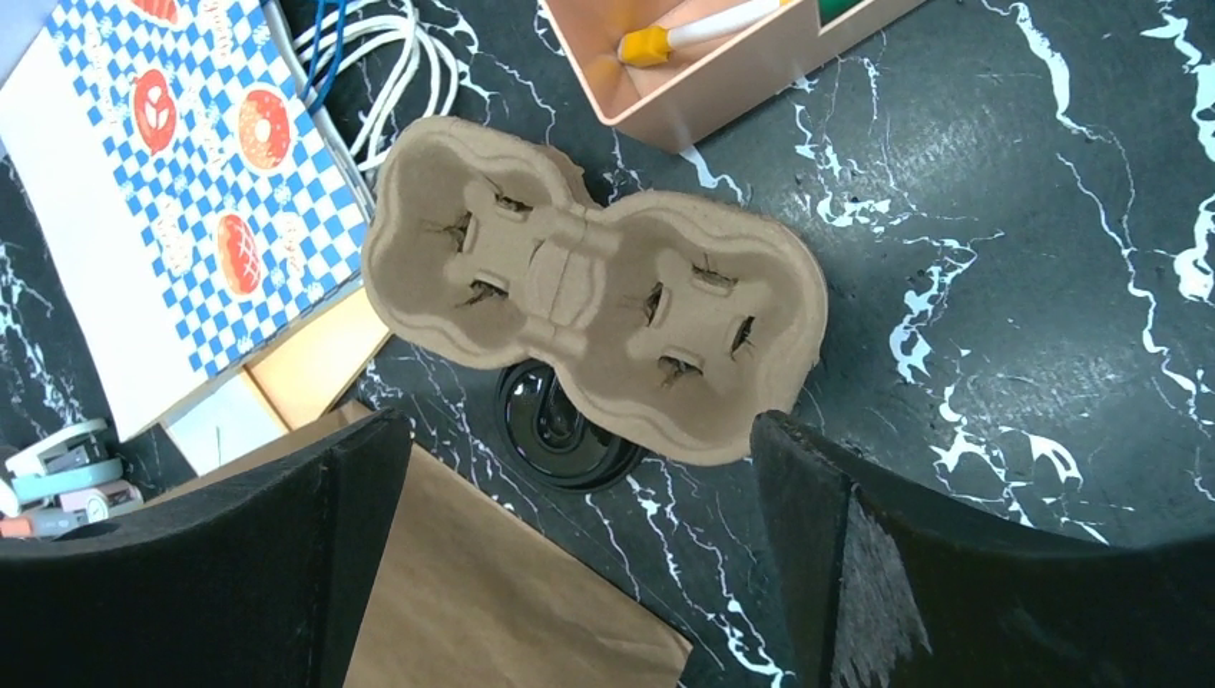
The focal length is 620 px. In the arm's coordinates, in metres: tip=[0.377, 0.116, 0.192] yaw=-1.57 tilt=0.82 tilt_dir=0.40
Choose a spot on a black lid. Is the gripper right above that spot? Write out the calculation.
Black lid: at (570, 455)
Where the gripper would land: (715, 345)
Error right in the image ≈ -0.073 m
Error up in the image ≈ -0.060 m
Image right, in the arm's axes = (cos(yaw), sin(yaw)) = (cos(-1.57), sin(-1.57)) = (0.001, -1.000)
Image up, in the arm's axes = (-sin(yaw), cos(yaw)) = (1.000, 0.001)
Move = error right · image right + error up · image up = -0.073 · (0.001, -1.000) + (-0.060) · (1.000, 0.001) = (-0.060, 0.073) m
New position = tip + move = (0.377, 0.116) + (-0.060, 0.073) = (0.317, 0.189) m
Length of the move = √((-0.060)² + 0.073²) = 0.094 m
Lined up (within 0.02 m)? 0.094 ≥ 0.02, so no
